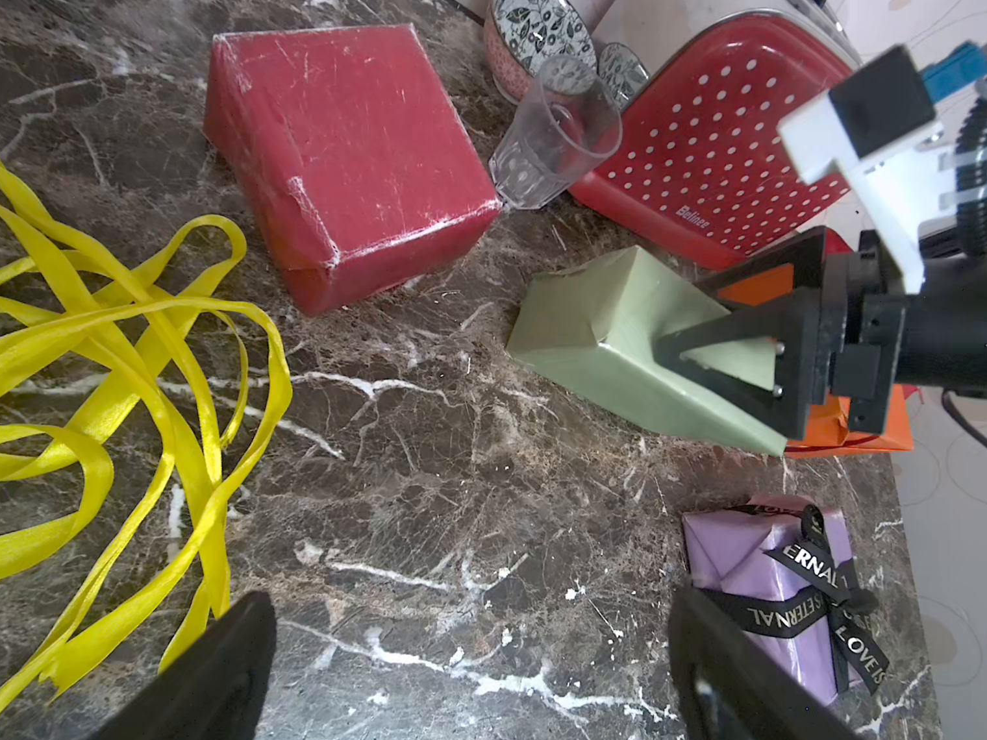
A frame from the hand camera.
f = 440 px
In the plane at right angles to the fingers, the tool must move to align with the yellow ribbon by 18.3 centimeters left and 11.2 centimeters down.
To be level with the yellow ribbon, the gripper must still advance 6.3 centimeters.
